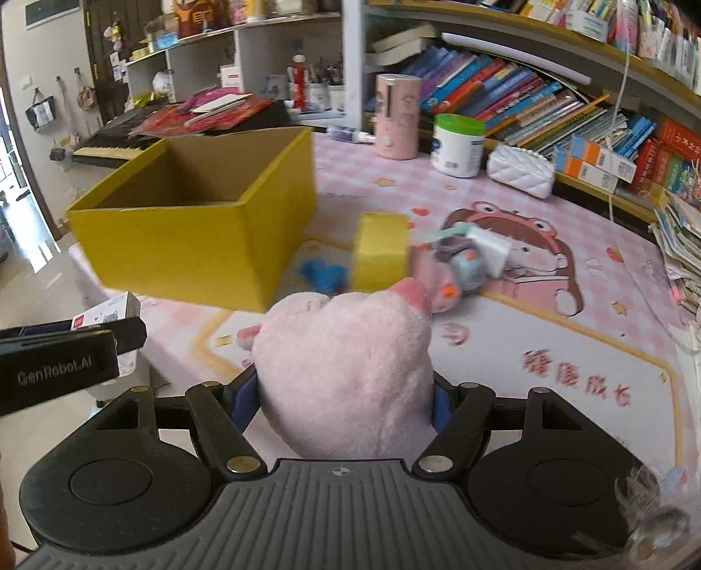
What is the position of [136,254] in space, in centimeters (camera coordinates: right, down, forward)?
(-20.7, -3.8, 28.8)

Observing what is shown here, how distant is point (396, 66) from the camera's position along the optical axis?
615mm

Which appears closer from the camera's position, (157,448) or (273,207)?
(157,448)

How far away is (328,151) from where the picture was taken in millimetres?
633

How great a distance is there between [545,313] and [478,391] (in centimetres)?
28.7

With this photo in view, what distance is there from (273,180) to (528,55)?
0.575m

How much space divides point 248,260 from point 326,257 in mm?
127

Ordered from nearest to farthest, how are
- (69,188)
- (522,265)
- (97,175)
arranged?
(522,265) → (69,188) → (97,175)

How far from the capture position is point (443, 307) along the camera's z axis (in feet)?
0.959

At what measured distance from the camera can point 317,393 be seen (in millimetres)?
99

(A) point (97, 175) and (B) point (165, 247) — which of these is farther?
(A) point (97, 175)

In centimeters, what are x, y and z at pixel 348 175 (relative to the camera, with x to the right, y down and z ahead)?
(1.7, -19.9, 54.1)

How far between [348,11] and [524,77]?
0.386 m

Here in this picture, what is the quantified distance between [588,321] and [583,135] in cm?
44.9

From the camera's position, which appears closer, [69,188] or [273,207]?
[273,207]

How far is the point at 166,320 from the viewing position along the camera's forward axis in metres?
0.311

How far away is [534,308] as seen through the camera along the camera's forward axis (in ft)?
1.033

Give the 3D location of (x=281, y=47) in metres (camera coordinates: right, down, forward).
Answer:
(-0.192, -0.815, 0.859)

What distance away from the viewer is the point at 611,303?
1.031 feet

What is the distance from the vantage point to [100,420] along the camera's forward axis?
64 mm

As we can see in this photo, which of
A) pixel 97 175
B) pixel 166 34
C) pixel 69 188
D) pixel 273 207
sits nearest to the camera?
pixel 273 207

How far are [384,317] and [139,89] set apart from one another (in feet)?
5.470

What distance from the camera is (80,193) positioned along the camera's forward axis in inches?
75.59
